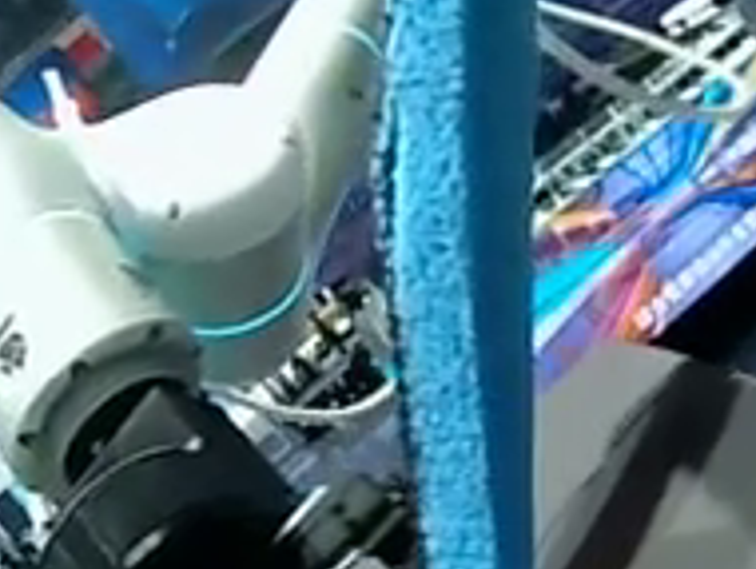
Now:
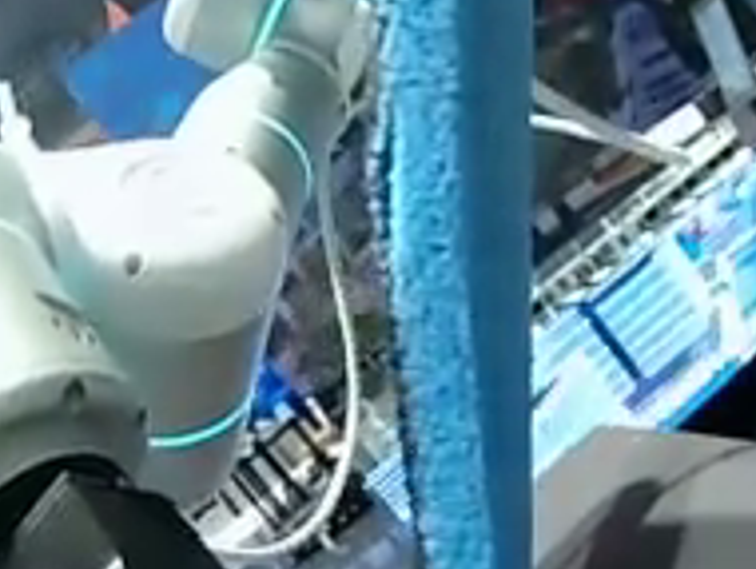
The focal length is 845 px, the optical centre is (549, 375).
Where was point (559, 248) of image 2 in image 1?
[565, 136]
